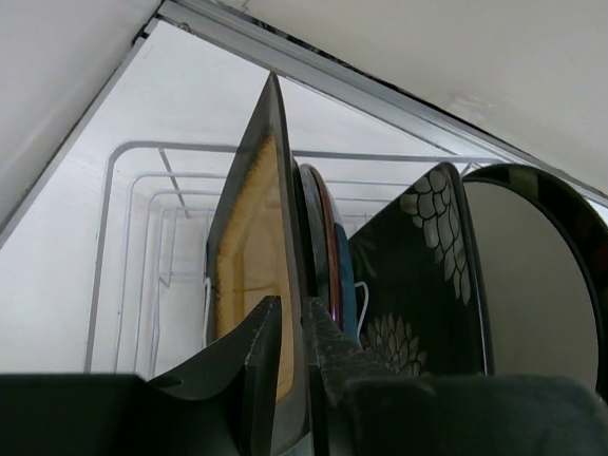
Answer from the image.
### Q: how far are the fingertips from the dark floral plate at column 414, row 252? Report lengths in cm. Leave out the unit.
13.5

